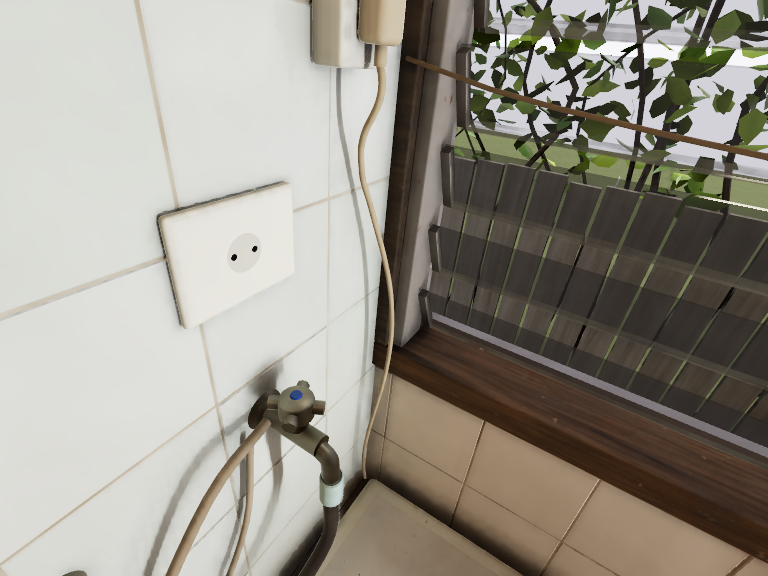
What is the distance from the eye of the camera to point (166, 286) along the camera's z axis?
0.26 metres

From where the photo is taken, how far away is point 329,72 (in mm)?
314

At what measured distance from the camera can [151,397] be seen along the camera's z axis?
0.902 feet

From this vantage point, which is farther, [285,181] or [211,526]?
[211,526]

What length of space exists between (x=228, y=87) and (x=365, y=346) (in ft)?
1.27

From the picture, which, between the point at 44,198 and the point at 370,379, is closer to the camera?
the point at 44,198

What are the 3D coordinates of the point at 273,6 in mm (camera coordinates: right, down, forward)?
(-72, -183, 252)

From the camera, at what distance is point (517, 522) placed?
58.6 cm

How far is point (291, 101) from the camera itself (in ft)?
0.95

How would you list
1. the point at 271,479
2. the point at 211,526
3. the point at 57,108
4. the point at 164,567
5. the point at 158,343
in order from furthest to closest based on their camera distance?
the point at 271,479 → the point at 211,526 → the point at 164,567 → the point at 158,343 → the point at 57,108

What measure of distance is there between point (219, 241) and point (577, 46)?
1403mm

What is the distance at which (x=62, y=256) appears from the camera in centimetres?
19.9

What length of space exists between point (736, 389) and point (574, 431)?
1025mm

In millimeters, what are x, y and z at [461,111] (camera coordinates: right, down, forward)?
(88, -201, 441)

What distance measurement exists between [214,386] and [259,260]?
4.53 inches

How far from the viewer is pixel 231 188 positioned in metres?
0.27

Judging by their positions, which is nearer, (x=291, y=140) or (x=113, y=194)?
(x=113, y=194)

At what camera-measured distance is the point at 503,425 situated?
50.8cm

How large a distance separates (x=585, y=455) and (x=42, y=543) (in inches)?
19.83

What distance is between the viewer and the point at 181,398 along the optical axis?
0.30 meters

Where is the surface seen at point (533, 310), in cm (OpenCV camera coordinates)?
(52.0, 7.8, 134.9)

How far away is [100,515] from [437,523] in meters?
0.52

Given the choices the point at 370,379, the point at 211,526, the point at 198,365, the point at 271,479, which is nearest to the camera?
the point at 198,365
